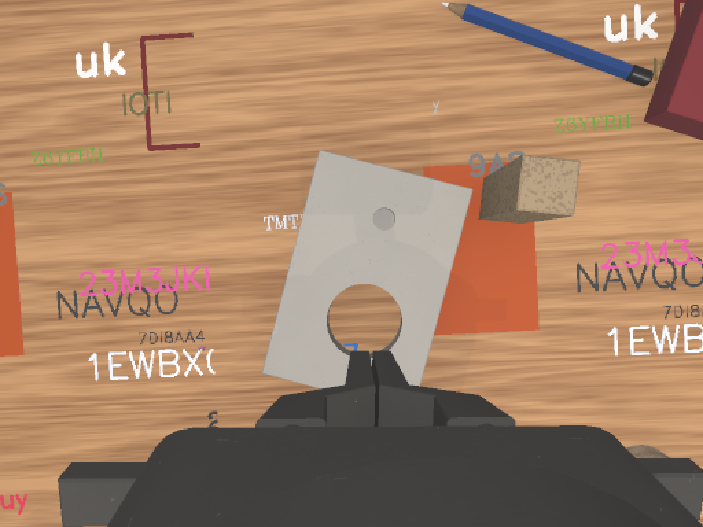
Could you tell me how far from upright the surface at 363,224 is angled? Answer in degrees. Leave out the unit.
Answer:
90
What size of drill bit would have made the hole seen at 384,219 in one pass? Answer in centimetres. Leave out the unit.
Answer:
1.1
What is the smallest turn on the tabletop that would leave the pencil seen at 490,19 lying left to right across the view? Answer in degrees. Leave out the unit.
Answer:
21
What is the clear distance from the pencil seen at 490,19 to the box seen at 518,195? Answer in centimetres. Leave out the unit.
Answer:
6.5
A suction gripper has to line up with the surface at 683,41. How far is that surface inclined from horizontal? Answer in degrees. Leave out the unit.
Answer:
90
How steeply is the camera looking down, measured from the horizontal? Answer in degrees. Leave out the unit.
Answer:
87
